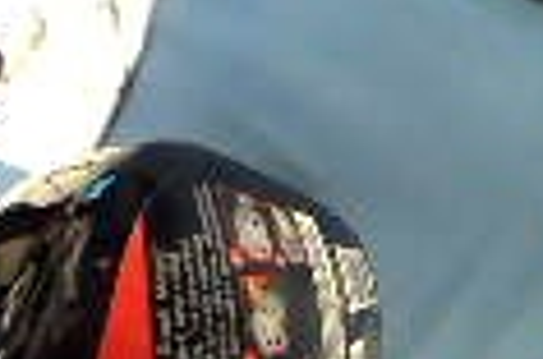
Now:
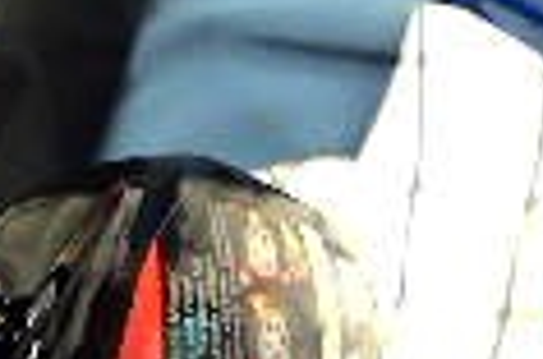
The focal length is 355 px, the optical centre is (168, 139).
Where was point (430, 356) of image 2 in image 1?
out of view
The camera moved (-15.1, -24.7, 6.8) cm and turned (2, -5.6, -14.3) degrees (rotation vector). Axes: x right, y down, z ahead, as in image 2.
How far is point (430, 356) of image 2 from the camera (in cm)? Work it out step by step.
Match in image 1: out of view, so can't triangulate
Estimated depth ≈ 13.9 cm
